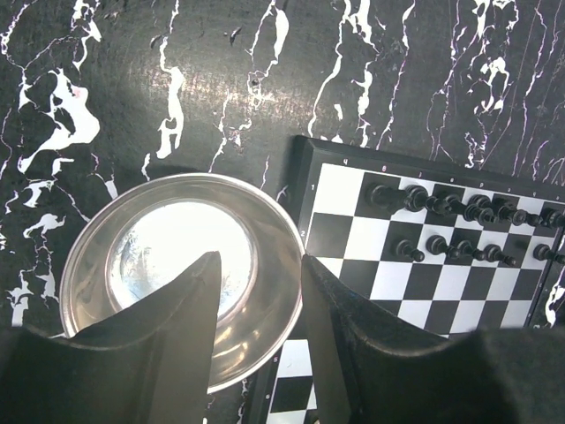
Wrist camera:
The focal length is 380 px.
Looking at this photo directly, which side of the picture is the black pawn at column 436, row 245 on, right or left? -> Right.
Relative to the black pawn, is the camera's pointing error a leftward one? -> Yes.
